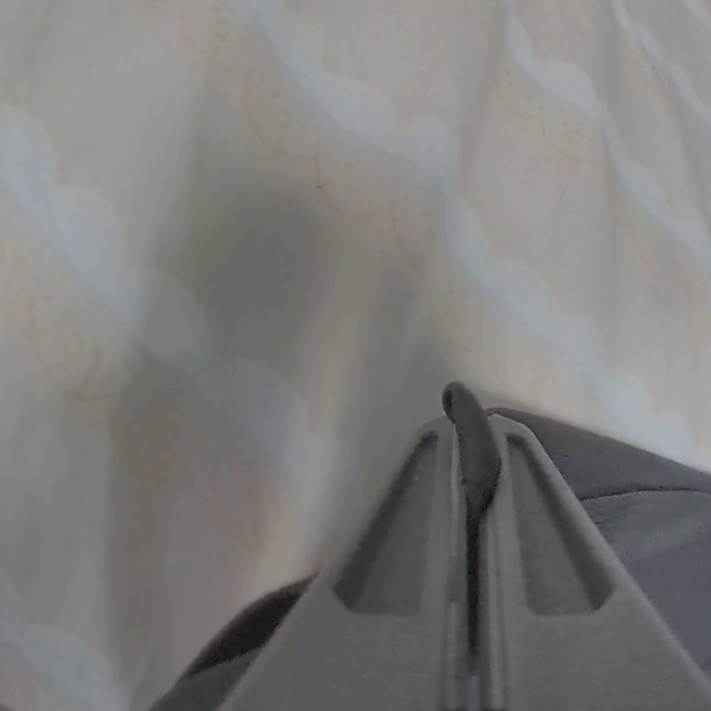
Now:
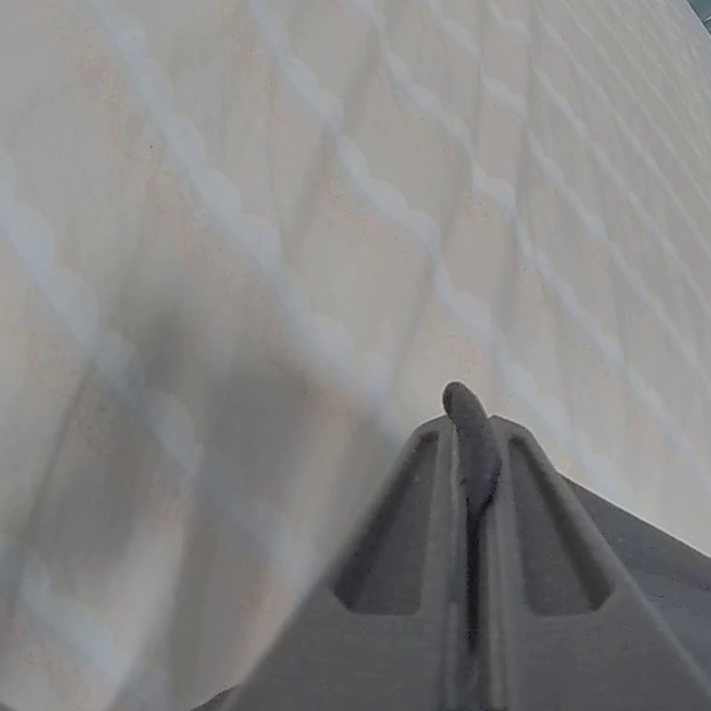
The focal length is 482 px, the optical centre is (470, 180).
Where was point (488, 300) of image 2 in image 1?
[586, 73]
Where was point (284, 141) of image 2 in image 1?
out of view
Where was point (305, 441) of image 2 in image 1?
[325, 264]
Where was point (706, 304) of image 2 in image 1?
out of view
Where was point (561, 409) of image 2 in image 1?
[698, 228]
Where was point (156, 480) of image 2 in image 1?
[68, 338]
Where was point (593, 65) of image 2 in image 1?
out of view
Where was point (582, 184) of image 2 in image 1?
out of view
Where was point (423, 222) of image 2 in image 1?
out of view
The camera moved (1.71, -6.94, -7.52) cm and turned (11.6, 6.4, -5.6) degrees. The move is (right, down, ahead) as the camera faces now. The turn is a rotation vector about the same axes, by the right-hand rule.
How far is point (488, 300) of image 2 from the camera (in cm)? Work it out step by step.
In image 1: (586, 73)
Lens distortion: small
With the camera's turn undone = (586, 73) rotated by (-11.6, -6.4, 5.6) degrees = (533, 182)
Parallax in y = 182 - 300 = -118 px
Pixels from centre = 182 - 180 = 2 px
Depth = (focal length * move down - pixels from centre * move ahead) / parallax = (482 * (-6.94) - 2 * (-7.52)) / (-118) = (-3345.08 - (-15.04)) / (-118) = -3330.04 / (-118) = 28.2 cm
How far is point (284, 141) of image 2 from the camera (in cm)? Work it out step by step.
In image 1: out of view, so can't triangulate
Estimated depth: about 23.3 cm
